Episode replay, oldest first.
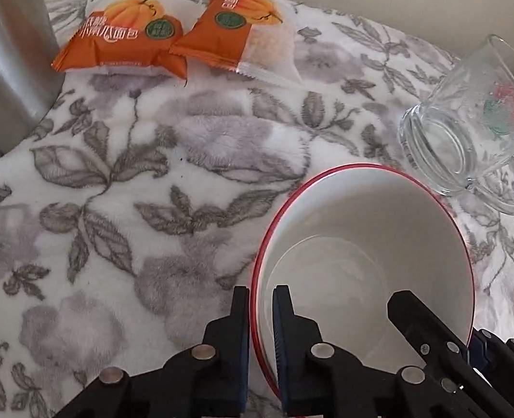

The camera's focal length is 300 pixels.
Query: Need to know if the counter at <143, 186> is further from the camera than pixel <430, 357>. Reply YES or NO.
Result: YES.
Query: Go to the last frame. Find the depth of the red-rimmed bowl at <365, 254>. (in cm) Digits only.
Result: 16.6
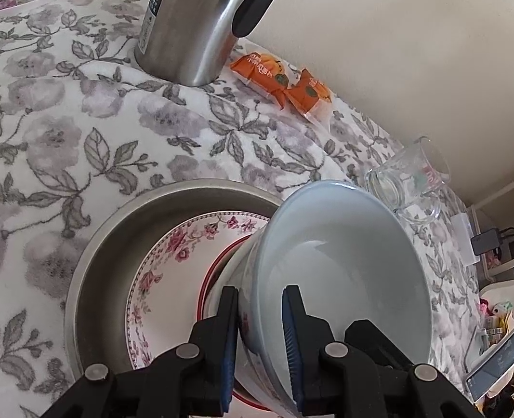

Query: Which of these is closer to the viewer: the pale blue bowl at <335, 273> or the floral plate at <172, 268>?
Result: pale blue bowl
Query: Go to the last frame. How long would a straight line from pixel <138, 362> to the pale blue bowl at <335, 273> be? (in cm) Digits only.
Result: 13.2
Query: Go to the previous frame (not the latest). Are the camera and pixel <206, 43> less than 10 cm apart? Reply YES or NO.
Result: NO.
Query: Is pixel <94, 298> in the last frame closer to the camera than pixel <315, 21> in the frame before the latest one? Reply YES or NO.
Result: YES.
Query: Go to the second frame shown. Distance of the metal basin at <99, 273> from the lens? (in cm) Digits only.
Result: 17.0
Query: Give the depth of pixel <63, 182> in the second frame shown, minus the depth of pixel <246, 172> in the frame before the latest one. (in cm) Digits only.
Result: 5.5
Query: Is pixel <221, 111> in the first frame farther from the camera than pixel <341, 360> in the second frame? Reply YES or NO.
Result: YES.
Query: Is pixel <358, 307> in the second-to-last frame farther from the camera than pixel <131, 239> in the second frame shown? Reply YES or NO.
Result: NO.
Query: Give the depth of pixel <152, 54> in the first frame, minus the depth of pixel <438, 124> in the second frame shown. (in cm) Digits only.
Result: -37.7
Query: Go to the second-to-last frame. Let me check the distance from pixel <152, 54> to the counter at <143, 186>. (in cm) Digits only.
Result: 9.0
